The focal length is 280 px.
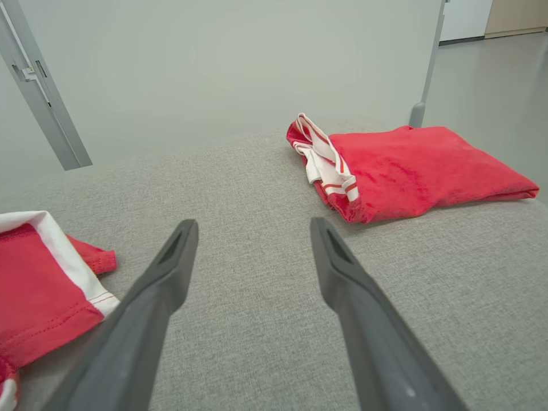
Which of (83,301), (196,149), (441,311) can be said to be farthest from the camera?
(196,149)

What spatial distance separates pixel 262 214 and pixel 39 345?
189 mm

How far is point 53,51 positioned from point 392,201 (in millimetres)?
706

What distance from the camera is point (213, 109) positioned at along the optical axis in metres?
0.703

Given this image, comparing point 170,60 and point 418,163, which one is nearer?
point 418,163

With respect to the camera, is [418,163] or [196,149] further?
[196,149]

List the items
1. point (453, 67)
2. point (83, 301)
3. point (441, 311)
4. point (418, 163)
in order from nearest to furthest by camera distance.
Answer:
point (83, 301) → point (441, 311) → point (418, 163) → point (453, 67)

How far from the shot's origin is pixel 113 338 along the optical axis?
5.8cm

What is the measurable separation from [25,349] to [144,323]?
143 millimetres

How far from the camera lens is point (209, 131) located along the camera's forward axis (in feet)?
2.396

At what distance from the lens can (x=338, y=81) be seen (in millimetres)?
768

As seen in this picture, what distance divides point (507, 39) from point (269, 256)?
4339 millimetres

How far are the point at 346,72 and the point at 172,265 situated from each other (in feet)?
2.645

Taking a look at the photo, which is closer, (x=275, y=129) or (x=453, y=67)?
(x=275, y=129)

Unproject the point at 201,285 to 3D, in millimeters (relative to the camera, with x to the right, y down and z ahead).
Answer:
(-55, 60, 207)

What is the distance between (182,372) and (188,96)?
64.3 centimetres

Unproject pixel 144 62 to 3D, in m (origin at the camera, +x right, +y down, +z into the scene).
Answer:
(-0.290, -0.322, 0.597)

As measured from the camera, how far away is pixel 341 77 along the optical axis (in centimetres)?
76.6

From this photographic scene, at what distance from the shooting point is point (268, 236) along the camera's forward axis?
247 millimetres

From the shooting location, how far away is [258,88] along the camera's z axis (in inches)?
27.97

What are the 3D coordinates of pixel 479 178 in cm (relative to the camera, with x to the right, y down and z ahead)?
(19.3, -2.5, 28.2)

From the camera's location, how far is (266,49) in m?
0.665

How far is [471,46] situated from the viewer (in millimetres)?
3062
